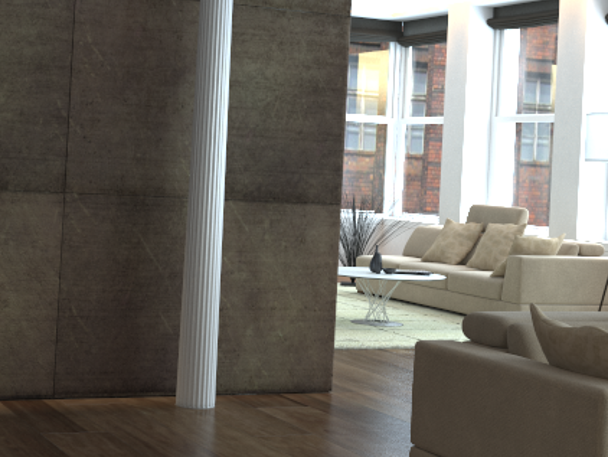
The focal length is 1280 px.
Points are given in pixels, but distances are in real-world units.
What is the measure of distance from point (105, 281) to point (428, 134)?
8873 mm

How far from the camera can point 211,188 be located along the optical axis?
243 inches

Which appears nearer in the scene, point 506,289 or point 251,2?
point 251,2

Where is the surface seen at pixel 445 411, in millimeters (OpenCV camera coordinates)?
(479, 620, 4467)

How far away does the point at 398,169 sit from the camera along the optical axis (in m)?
15.3

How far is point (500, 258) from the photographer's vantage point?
11.2m

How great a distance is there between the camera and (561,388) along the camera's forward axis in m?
3.94

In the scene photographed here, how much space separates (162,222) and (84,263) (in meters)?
0.45

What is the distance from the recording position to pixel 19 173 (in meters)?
6.03

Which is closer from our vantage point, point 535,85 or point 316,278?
point 316,278

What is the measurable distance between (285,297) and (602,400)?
122 inches

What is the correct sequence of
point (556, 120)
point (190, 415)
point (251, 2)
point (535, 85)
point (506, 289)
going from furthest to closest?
point (535, 85), point (556, 120), point (506, 289), point (251, 2), point (190, 415)

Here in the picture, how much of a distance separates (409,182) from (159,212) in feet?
29.2

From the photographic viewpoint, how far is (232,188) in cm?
656

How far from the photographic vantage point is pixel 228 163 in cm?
654

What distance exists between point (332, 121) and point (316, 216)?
51 cm

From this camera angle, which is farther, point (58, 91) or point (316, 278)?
point (316, 278)

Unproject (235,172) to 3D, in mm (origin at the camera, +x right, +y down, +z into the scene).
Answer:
(-353, -289, 6562)

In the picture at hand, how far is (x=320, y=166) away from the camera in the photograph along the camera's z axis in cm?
679

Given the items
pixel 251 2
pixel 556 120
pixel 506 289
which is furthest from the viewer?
pixel 556 120

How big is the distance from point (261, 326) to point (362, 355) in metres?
1.83

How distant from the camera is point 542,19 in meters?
12.8

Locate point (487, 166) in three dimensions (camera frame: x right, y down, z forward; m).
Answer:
(1.93, -0.66, 13.68)
